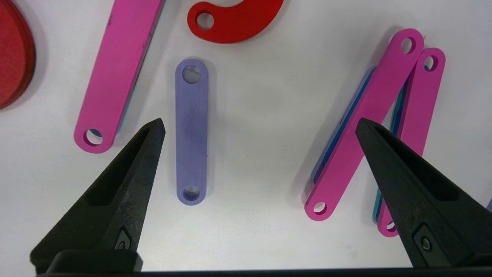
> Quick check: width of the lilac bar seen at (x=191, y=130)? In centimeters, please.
1.8 cm
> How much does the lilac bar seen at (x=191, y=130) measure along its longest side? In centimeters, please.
8.7 cm
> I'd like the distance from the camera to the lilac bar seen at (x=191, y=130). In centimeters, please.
14.3 cm
